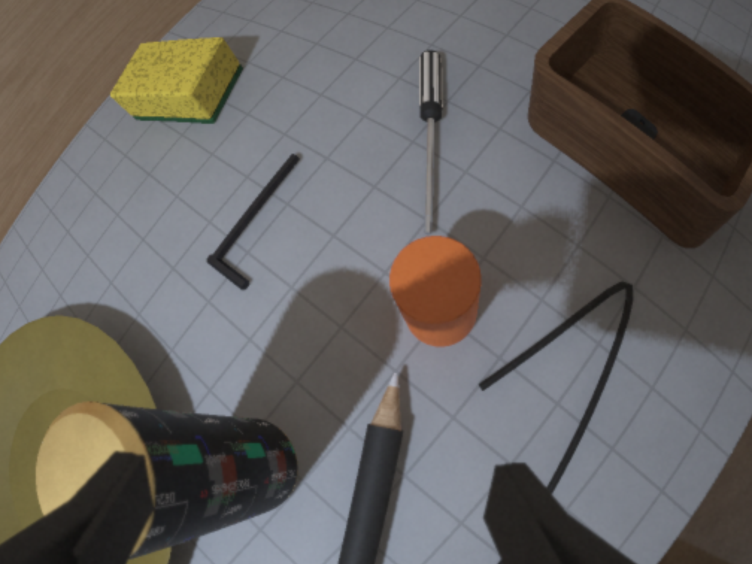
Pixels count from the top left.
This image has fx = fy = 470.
### Going 1.6 centimeters along the direction the fingers point: short of the can at pixel [181, 463] still?
A) Yes B) No
A

### How far do I need to slide sideways to line up with the marker at pixel [367, 509]?
A) 2 centimeters right B) 2 centimeters left
A

### Quick one: fingertip distance to the hex key at pixel [243, 223]?
A) 185 centimeters B) 90 centimeters C) 43 centimeters D) 21 centimeters
D

### gripper-frame offset to the screwdriver?
A) 6 centimeters left, 12 centimeters up, 19 centimeters forward B) 6 centimeters right, 12 centimeters up, 19 centimeters forward C) 6 centimeters left, 12 centimeters down, 19 centimeters forward D) 6 centimeters right, 12 centimeters down, 19 centimeters forward
B

### How far left or right should I steer the arm to line up with the point at [606, 521]?
A) 14 centimeters left B) 14 centimeters right
B

### Tell me the along-axis distance from the gripper's tips to the marker at pixel [367, 509].
A) 9 centimeters B) 1 centimeter C) 5 centimeters D) 2 centimeters
A

### teleop check: sideways distance from claw to the can at pixel [181, 463]?
A) 4 centimeters right B) 4 centimeters left
B

### Tell me how much farther the gripper must advance to line up with the plate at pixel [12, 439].
A) 18 centimeters B) 11 centimeters C) 30 centimeters
A

